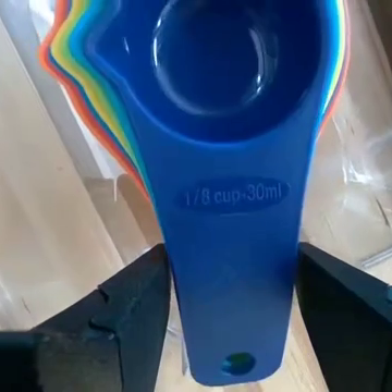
Query: Range to the measuring cups @ 228,65? In millimetres, please. Roughly is fine.
Result: about 81 millimeters
Query: What's the left-right separation from the fingertips to the measuring cups @ 228,65? In millimetres, please. Roughly is fine.
Result: left by 4 millimeters
